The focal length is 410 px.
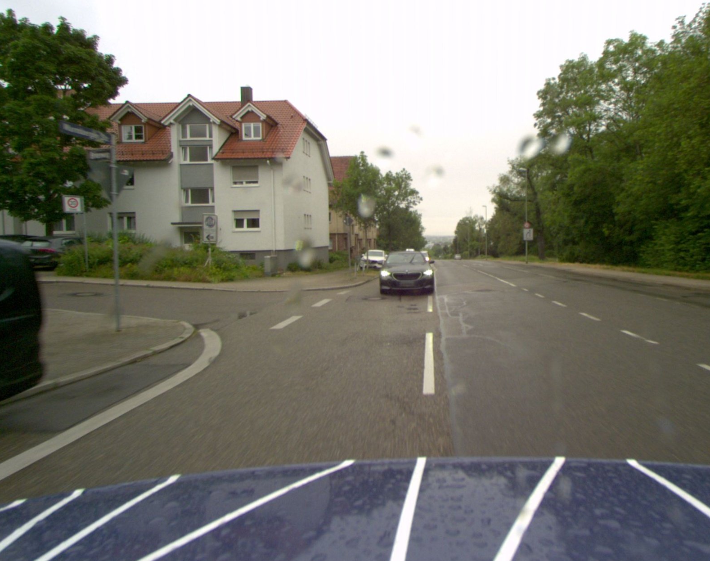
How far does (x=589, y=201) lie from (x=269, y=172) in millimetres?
24292

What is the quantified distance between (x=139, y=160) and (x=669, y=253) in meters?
31.7

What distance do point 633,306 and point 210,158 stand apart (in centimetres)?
2484

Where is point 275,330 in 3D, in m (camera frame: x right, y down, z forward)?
(-1.59, 1.05, 9.26)

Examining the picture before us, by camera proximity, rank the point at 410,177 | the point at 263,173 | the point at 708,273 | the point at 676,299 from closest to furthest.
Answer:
1. the point at 676,299
2. the point at 708,273
3. the point at 263,173
4. the point at 410,177

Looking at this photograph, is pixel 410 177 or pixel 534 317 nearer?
pixel 534 317

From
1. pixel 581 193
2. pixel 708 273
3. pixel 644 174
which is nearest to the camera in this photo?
pixel 708 273

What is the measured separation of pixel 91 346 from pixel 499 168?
7250 centimetres

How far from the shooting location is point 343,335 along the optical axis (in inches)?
331

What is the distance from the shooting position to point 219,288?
669 inches

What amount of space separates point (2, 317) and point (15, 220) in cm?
2934

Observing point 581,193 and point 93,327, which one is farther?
point 581,193

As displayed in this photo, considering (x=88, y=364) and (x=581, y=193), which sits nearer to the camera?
(x=88, y=364)

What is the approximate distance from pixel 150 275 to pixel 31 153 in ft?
30.7

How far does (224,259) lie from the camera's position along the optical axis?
20.4 metres

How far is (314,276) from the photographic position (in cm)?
2485

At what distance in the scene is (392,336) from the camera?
7.98 m

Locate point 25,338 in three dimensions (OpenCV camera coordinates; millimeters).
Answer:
(-3029, 517, 4497)

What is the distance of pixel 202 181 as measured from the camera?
2656cm

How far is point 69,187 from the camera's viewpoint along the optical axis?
27.9 m

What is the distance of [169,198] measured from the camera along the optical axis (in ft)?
87.7

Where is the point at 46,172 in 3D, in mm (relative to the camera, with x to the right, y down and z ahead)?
(-14406, -5262, 22073)

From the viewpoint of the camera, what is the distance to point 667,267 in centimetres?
1843
